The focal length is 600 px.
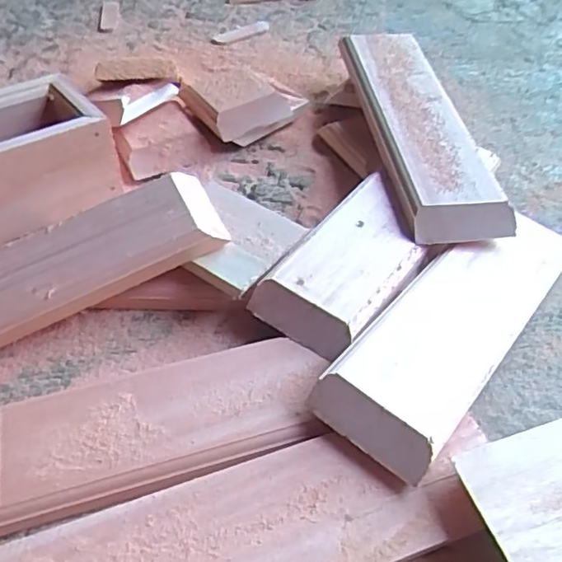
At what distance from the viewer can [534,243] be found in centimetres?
65.2

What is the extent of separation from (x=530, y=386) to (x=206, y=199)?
38.1cm

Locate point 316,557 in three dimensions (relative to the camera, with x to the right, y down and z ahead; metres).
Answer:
(0.026, 0.204, 0.443)

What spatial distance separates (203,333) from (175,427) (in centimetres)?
13.0

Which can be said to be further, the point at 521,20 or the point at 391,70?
the point at 521,20

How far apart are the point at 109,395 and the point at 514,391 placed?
376 mm

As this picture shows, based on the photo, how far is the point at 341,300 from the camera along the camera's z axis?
568 millimetres

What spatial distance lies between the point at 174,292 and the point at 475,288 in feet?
0.999

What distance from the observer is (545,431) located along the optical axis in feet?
1.601

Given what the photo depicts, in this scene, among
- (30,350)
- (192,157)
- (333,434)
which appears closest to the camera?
(333,434)

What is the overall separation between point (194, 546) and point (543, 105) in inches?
31.58

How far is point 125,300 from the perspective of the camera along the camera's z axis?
623 millimetres

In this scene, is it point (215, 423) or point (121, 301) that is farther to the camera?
point (121, 301)

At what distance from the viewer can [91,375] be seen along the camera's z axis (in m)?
0.581

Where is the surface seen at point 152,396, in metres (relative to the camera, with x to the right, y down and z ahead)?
(-0.114, 0.102, 0.529)

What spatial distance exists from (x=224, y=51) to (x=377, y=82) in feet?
1.103

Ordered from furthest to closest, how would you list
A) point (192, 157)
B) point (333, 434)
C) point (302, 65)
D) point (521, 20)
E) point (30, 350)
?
point (521, 20)
point (302, 65)
point (192, 157)
point (30, 350)
point (333, 434)

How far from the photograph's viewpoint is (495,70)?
0.981m

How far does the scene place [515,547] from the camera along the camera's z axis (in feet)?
1.387

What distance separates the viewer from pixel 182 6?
1.119 meters

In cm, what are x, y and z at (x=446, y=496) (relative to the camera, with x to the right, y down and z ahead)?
(13.0, 17.0, 47.4)

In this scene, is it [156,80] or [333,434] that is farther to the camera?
[156,80]

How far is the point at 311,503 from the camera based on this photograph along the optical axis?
18.45 inches
